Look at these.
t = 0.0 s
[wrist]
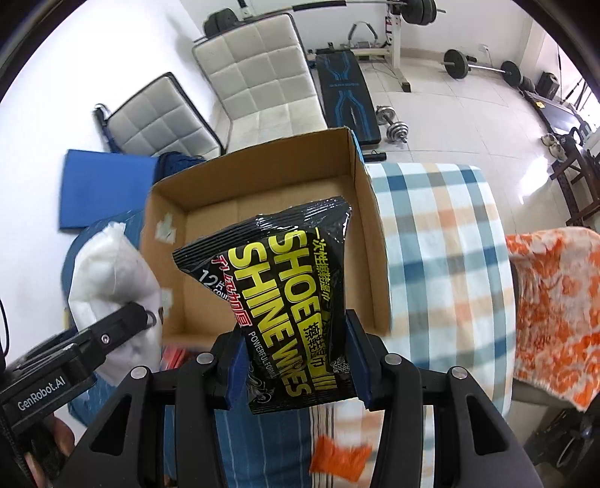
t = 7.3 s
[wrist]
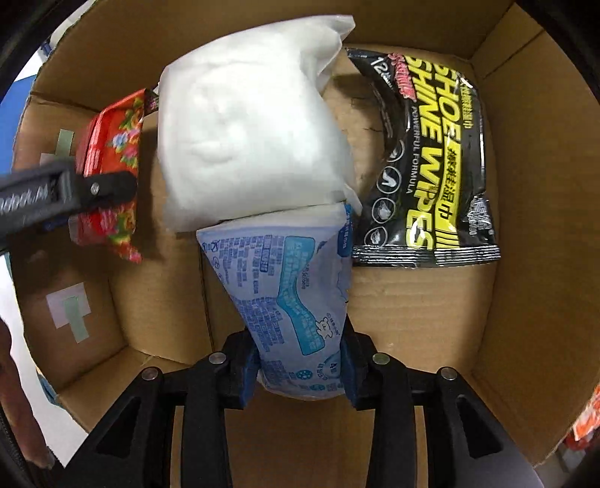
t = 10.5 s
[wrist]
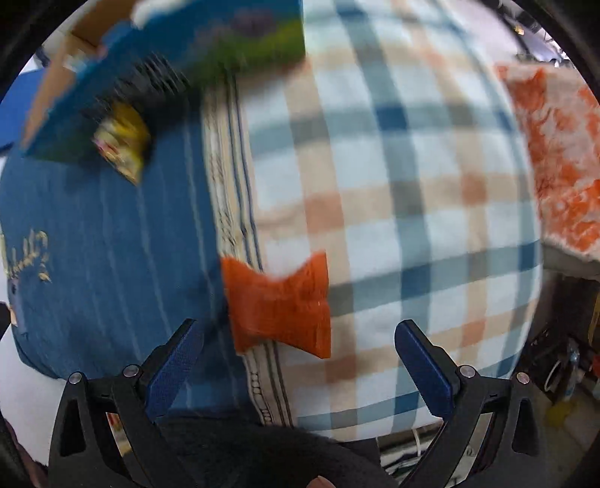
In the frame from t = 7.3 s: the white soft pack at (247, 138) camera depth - 7.3 centimetres
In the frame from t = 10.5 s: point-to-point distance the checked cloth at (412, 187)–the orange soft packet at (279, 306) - 14.5 centimetres
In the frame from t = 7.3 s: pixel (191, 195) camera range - 8.9 centimetres
